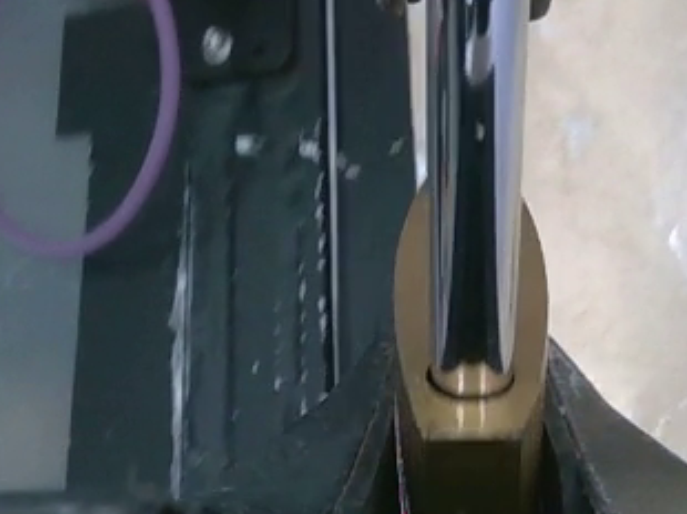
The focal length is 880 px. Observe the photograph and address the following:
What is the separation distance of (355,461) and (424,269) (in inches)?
0.83

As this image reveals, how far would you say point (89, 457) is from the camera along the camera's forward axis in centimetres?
37.5

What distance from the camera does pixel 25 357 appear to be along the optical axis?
15.65 inches

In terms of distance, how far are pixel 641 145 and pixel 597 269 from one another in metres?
0.056

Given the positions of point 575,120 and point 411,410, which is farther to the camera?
point 575,120

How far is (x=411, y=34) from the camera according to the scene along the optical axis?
1.296 ft

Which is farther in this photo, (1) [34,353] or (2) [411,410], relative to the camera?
(1) [34,353]

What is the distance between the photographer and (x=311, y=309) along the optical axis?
37.0 cm

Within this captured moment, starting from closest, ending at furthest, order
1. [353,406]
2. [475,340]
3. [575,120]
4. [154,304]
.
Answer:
[475,340] < [353,406] < [575,120] < [154,304]

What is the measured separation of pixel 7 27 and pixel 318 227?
7.76 inches

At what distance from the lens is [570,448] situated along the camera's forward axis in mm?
91

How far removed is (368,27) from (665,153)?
148 mm

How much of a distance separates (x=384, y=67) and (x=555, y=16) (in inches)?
3.13

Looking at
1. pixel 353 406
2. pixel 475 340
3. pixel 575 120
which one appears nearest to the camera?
pixel 475 340

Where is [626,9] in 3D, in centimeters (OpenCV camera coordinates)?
(12.3, -10.8, 36.6)

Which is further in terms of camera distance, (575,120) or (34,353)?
(34,353)

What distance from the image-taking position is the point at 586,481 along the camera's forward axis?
82mm

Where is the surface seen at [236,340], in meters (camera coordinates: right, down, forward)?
(-0.043, 0.034, 0.373)

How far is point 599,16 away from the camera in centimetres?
36.9

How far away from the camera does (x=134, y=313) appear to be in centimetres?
38.8

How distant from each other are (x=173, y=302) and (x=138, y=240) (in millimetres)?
34

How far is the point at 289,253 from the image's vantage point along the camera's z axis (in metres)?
0.378

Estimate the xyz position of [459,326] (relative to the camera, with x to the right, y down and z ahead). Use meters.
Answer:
(0.012, 0.007, 0.087)
